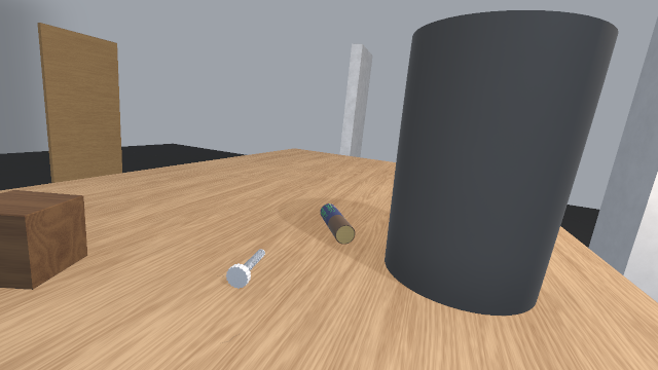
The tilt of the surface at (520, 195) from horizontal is 89°.
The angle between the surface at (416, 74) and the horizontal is 89°.
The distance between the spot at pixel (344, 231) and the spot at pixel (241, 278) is 108 millimeters.
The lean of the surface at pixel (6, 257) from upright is 0°.
